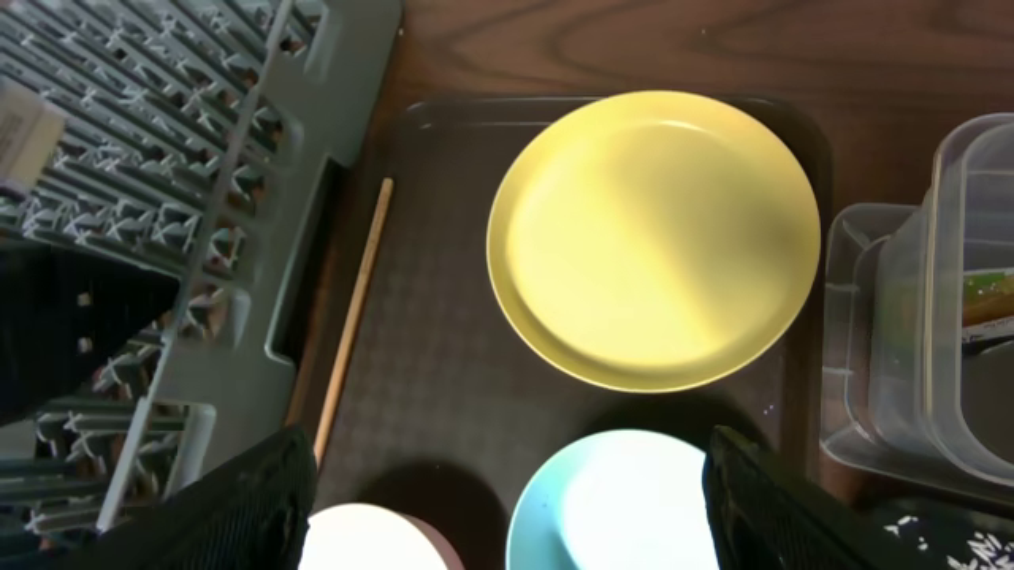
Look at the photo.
1. Width across the yellow plate, please. Report lengths in m. Just the number.
0.186
2. Give me the range from the camera to the green-yellow wrapper. Report lengths in m. Just the number.
0.238
3. What's the as-the-crow-flies distance from the green-yellow wrapper at x=989, y=298 to the yellow plate at x=653, y=238 (m)? Just the number.
0.158
